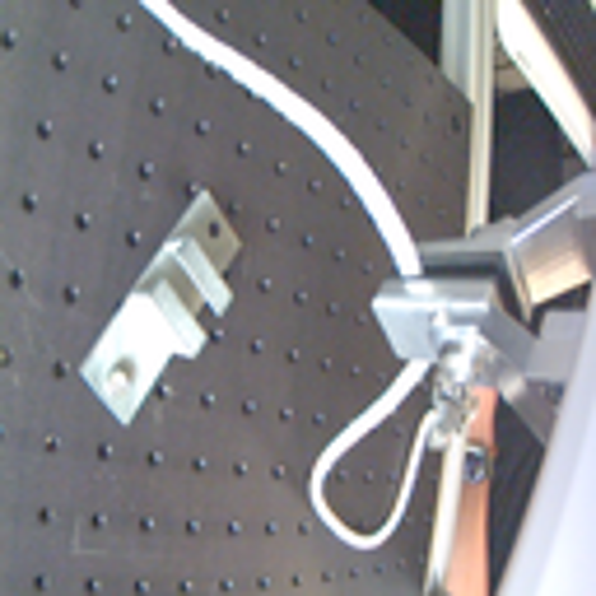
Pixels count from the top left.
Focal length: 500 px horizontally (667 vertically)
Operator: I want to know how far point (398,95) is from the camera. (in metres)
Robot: 0.326 metres.
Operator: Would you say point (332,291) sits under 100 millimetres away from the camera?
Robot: no
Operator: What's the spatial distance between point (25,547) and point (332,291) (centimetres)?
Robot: I get 19.2 centimetres.
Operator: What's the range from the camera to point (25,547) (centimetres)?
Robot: The depth is 18.3 centimetres.
